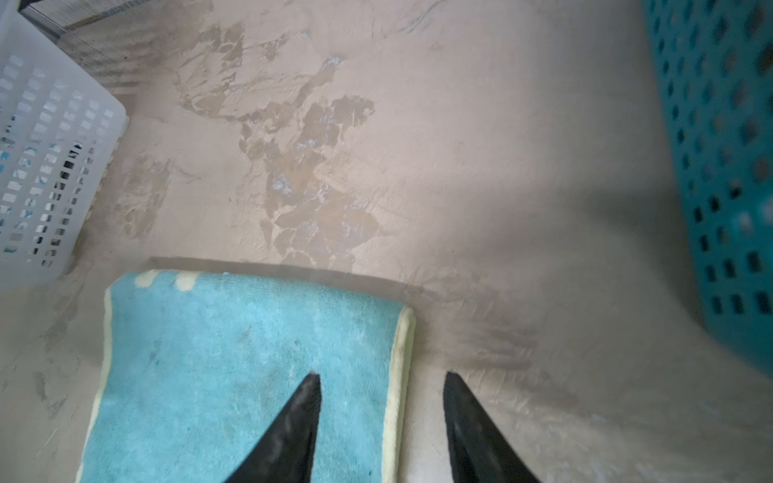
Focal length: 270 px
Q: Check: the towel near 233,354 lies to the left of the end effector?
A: Yep.
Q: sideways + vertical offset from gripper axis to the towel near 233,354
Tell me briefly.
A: Move 0.101 metres left and 0.064 metres down.
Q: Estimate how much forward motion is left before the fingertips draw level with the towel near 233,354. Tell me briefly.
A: Something like 0.073 metres.
